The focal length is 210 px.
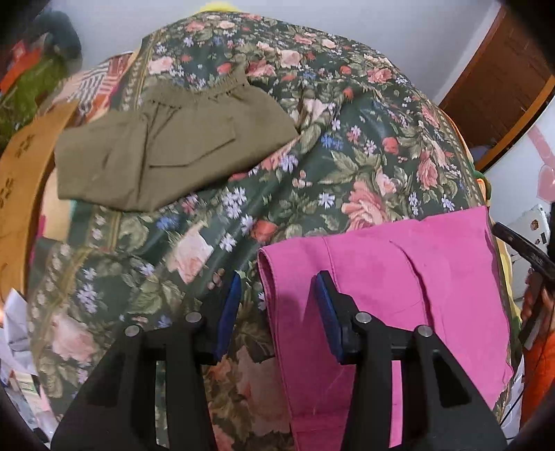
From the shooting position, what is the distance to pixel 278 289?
0.105m

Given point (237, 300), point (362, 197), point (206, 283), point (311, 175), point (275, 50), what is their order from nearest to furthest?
point (237, 300), point (206, 283), point (362, 197), point (311, 175), point (275, 50)

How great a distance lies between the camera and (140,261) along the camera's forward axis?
17.4cm

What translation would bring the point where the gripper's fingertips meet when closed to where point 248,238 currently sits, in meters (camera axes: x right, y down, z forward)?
(-0.021, -0.025, 0.018)

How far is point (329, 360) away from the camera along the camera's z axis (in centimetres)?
8.8

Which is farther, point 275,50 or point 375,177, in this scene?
point 275,50

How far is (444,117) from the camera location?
34.2 centimetres

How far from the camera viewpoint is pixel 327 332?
7.9cm

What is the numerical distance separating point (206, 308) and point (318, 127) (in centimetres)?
17.3

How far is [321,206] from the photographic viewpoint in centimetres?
15.7

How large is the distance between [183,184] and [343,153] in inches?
6.75

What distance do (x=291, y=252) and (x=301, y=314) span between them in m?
0.034

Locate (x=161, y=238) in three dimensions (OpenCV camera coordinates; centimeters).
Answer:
(-11.7, 1.5, 19.1)

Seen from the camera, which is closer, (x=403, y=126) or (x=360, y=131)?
(x=360, y=131)

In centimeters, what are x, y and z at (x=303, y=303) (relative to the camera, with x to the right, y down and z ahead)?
(1.3, 4.0, 10.3)

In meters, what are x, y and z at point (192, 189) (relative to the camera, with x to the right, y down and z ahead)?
(-0.093, -0.036, 0.216)

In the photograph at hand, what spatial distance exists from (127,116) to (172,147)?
0.374 ft

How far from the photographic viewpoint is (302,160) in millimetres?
174

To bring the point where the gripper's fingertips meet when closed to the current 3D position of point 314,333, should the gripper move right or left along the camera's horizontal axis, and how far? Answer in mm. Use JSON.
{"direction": "right", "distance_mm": 18}

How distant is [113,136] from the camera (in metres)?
0.213

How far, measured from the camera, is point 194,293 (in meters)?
0.126

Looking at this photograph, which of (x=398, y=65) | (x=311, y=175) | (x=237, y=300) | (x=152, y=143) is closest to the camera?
(x=237, y=300)

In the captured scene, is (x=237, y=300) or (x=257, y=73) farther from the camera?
(x=257, y=73)

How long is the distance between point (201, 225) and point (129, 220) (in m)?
0.104

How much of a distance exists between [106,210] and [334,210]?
237 millimetres

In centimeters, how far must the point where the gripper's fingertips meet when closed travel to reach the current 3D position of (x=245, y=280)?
2.5

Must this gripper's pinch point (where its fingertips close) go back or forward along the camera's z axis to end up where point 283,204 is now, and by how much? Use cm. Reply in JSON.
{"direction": "forward", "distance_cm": 3.7}
